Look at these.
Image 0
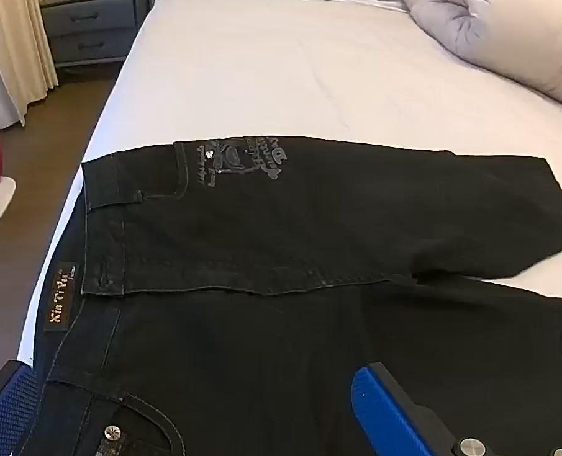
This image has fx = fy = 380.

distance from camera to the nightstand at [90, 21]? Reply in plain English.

137.3cm, roughly.

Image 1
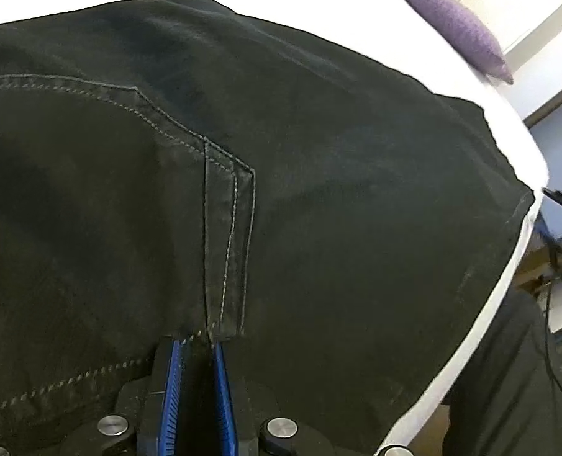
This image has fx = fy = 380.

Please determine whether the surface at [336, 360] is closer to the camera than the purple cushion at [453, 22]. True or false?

true

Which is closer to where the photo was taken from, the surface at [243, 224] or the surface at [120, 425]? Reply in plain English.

The surface at [120, 425], I think.

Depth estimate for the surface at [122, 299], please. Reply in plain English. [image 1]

The camera is 11.2cm from the surface at [122, 299].

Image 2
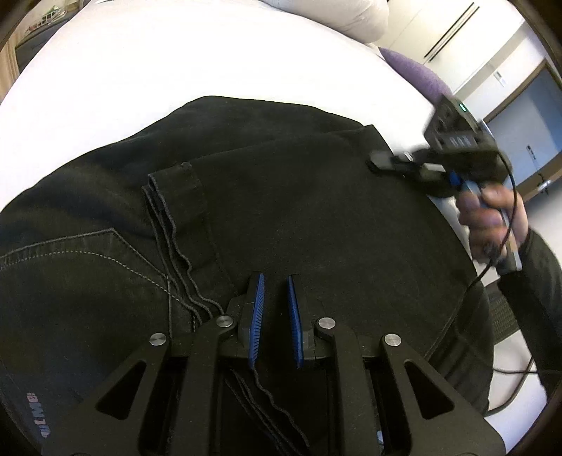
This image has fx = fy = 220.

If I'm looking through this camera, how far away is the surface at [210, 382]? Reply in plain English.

I'd estimate 4.7cm.

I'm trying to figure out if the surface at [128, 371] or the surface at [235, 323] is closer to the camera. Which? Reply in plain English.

Should be the surface at [128, 371].

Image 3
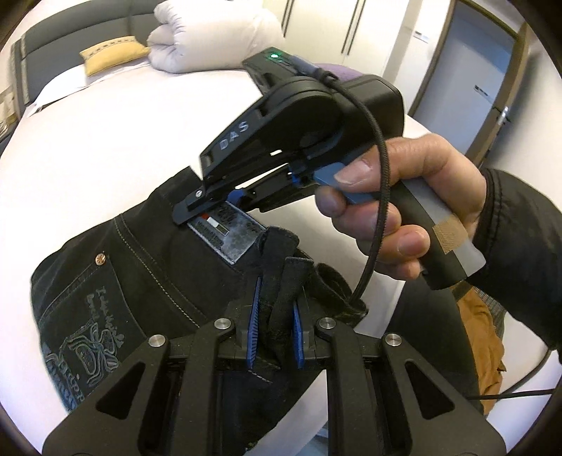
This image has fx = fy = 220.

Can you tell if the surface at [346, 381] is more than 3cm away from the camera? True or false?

true

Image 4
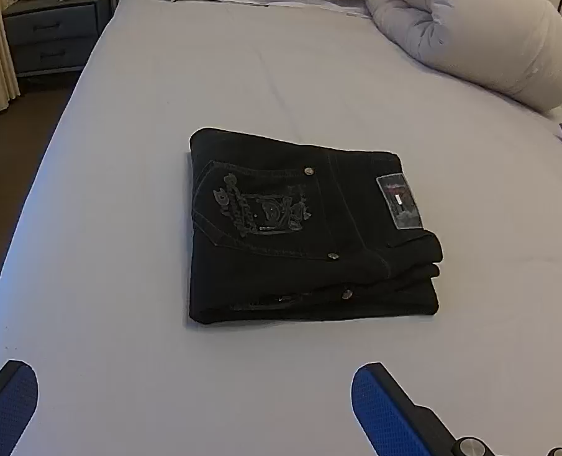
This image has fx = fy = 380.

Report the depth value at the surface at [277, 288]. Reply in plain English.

Depth: 33.8cm.

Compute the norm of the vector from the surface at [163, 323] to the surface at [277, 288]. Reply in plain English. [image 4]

It comes to 10.5cm.

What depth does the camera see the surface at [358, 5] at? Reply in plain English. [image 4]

About 126.1cm.

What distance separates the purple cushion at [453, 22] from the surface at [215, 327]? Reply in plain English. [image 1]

Roughly 93.8cm.

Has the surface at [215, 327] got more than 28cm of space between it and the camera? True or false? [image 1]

false

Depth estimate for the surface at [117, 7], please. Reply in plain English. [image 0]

Roughly 134.7cm.

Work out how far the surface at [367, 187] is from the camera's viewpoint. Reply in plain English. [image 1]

Close to 20.3cm.

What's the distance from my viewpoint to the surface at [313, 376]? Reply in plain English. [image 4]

29.7cm, roughly.

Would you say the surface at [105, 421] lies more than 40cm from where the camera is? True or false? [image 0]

false

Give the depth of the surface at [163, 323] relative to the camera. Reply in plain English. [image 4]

That's 30.1cm.

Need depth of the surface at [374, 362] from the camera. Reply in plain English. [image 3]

Estimated at 6.6cm.

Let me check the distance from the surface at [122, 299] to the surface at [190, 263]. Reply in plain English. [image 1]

Close to 2.7cm.

